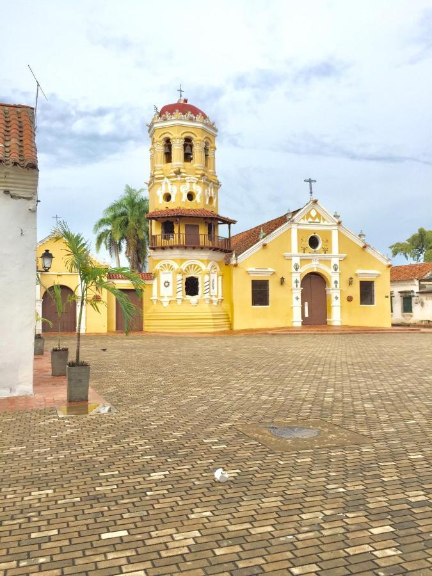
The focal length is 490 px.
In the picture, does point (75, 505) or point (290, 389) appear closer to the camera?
point (75, 505)

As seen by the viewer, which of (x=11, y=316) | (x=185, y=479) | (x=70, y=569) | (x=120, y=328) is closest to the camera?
(x=70, y=569)

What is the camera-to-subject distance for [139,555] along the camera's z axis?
3.28 meters

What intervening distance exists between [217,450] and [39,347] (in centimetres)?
1219

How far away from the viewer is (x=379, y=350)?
669 inches

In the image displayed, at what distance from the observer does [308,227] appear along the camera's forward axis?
1254 inches

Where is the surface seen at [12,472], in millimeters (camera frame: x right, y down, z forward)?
(-2061, 1870, 4926)

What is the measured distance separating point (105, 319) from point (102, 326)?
1.50 feet

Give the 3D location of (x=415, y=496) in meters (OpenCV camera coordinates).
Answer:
(1.72, 1.80, 4.20)

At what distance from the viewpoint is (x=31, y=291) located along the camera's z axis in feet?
29.3

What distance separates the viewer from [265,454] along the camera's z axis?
5.46 meters

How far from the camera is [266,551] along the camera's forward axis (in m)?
3.31

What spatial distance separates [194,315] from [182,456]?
77.2 feet

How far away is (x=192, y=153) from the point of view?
31328mm

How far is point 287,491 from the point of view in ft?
14.3

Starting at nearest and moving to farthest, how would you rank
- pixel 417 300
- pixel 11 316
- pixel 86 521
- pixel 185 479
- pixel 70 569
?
pixel 70 569 → pixel 86 521 → pixel 185 479 → pixel 11 316 → pixel 417 300

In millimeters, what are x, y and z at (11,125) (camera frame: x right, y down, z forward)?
(-4326, -3427, 10273)

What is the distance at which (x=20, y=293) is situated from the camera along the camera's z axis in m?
8.88

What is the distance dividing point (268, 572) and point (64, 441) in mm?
3702

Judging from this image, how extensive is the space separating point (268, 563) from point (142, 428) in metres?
3.67

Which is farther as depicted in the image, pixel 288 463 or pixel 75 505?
pixel 288 463

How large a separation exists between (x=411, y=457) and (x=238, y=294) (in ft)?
81.4

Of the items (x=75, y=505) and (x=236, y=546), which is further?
(x=75, y=505)
